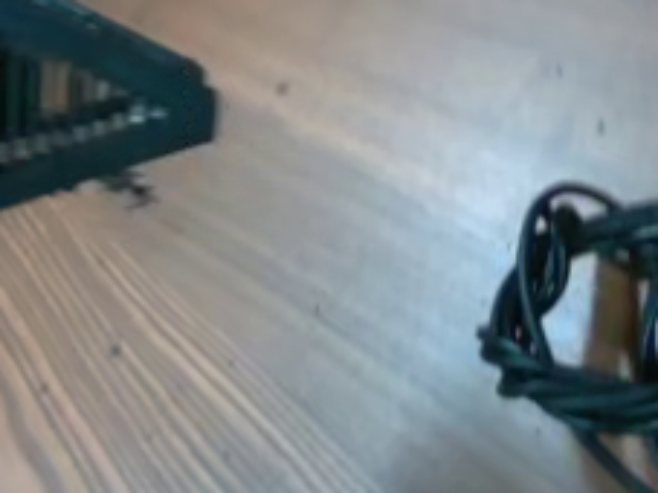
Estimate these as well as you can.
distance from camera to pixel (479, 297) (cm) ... 44.0
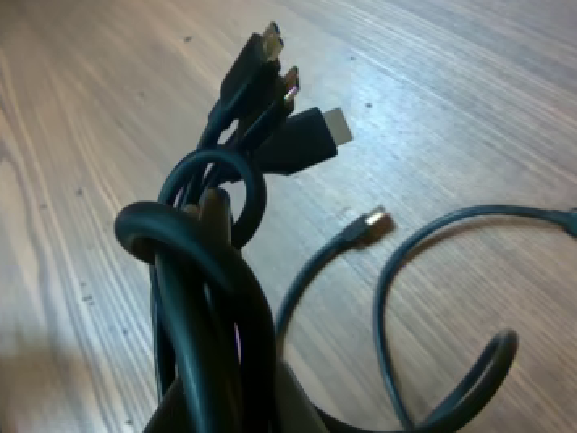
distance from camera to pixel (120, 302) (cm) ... 43.7
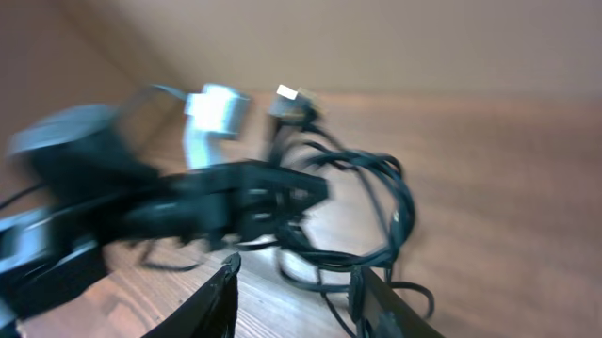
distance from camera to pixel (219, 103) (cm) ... 24.6
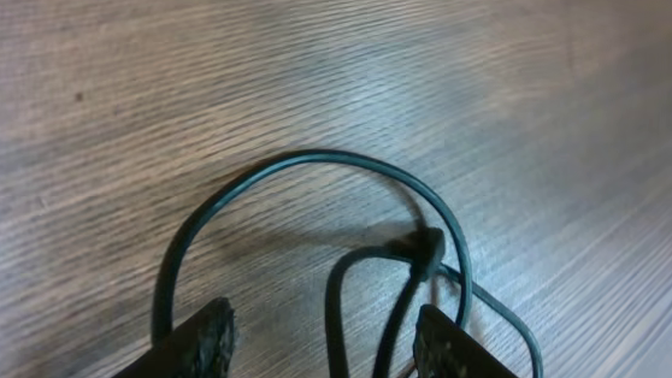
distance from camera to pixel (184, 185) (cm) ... 13.9
